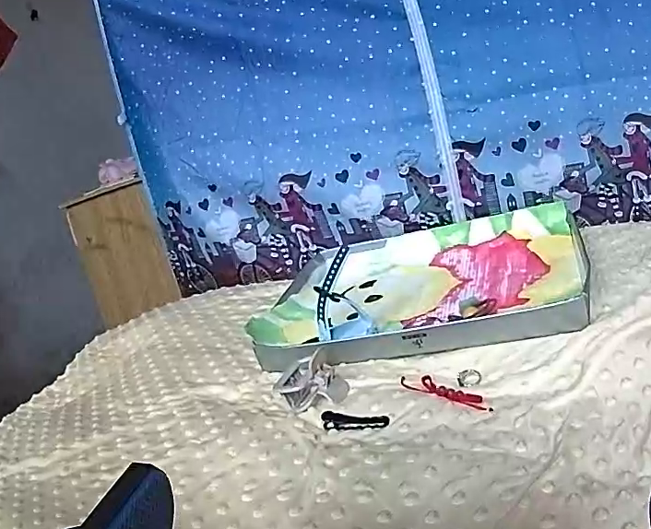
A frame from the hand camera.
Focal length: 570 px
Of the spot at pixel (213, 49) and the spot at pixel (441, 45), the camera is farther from the spot at pixel (213, 49).
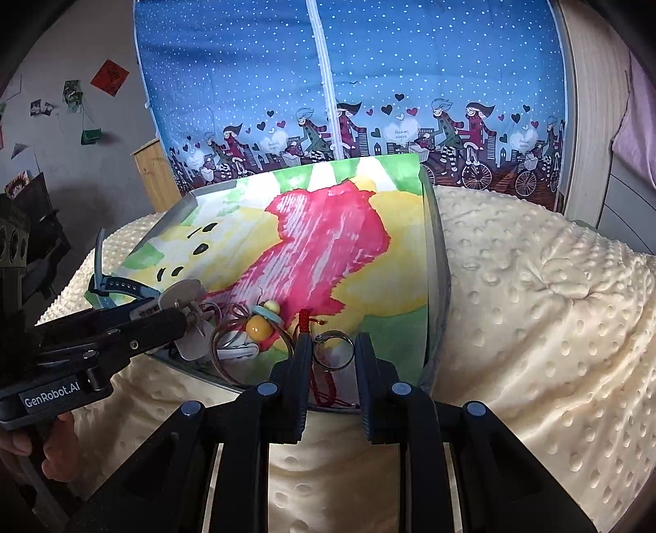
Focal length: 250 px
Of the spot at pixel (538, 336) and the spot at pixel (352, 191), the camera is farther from the spot at pixel (352, 191).
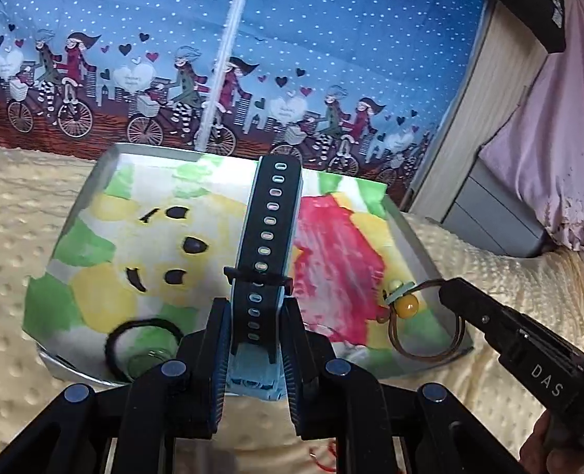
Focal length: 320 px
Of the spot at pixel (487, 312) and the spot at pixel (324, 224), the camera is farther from the spot at pixel (324, 224).
